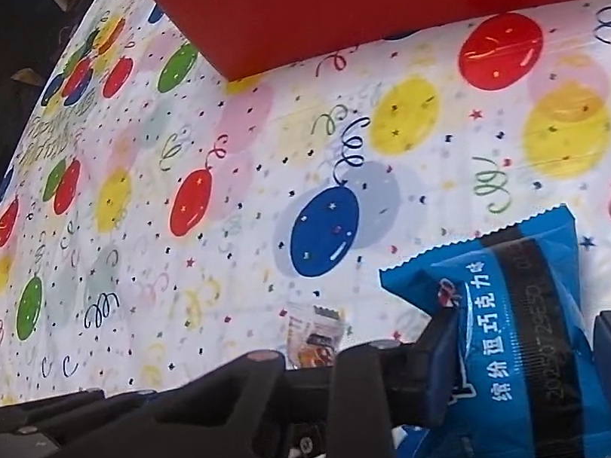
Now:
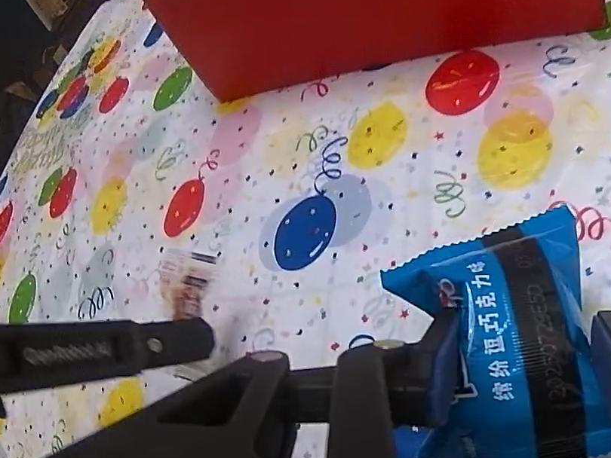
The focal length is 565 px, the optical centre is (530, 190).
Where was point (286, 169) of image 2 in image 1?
[301, 156]
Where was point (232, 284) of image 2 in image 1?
[245, 291]
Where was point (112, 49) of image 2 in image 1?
[117, 28]
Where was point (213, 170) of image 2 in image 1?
[220, 159]
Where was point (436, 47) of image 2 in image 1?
[467, 11]
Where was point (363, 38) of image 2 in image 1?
[384, 2]
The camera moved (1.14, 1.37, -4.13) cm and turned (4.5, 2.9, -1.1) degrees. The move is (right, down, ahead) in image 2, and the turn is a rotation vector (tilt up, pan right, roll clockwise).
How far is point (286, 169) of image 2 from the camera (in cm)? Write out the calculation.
Same point in image 1: (301, 156)
Lens distortion: too large to triangulate
Depth ~ 31.6 cm
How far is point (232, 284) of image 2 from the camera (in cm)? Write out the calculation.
Same point in image 1: (245, 291)
Lens distortion: too large to triangulate
Depth ~ 27.5 cm
